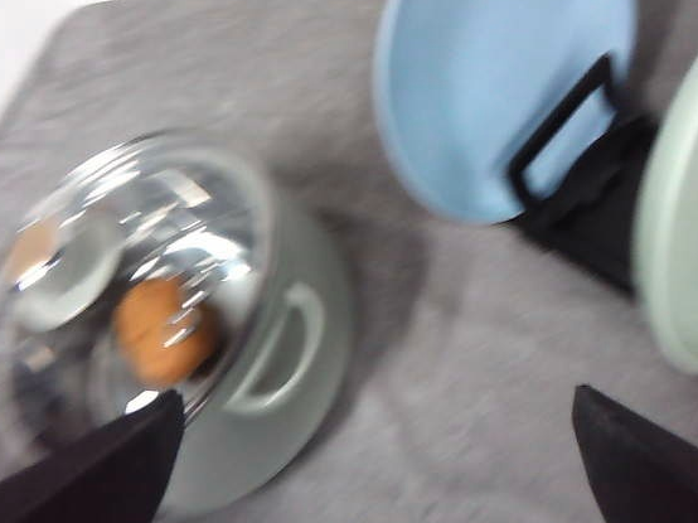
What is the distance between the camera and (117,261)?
351mm

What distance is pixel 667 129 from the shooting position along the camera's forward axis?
0.22m

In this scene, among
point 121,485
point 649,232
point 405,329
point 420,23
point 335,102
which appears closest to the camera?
point 121,485

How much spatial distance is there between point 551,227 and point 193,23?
56.2cm

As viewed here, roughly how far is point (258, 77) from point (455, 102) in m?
0.33

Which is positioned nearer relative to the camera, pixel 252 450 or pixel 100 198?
pixel 252 450

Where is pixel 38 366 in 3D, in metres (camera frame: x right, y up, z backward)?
(-0.224, -0.076, -0.426)

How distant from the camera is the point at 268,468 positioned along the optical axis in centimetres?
37.6

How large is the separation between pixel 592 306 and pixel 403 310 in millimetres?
135

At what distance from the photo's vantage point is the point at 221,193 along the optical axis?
408 millimetres

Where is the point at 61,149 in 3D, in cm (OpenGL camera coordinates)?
(-35.9, 14.0, -73.9)

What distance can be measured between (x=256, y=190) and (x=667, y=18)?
357mm

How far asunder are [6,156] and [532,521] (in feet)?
2.56

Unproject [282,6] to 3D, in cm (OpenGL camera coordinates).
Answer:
(-7.6, 29.6, -67.4)

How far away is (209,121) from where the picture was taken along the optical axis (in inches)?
25.07

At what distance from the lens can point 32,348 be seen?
428 millimetres

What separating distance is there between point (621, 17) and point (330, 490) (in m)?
0.38

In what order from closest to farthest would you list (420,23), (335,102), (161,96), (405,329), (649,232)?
1. (649,232)
2. (420,23)
3. (405,329)
4. (335,102)
5. (161,96)

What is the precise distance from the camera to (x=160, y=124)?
673 millimetres

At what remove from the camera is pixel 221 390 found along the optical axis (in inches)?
12.30

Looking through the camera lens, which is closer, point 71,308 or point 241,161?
point 71,308

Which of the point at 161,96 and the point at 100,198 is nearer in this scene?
the point at 100,198

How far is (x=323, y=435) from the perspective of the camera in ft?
1.36
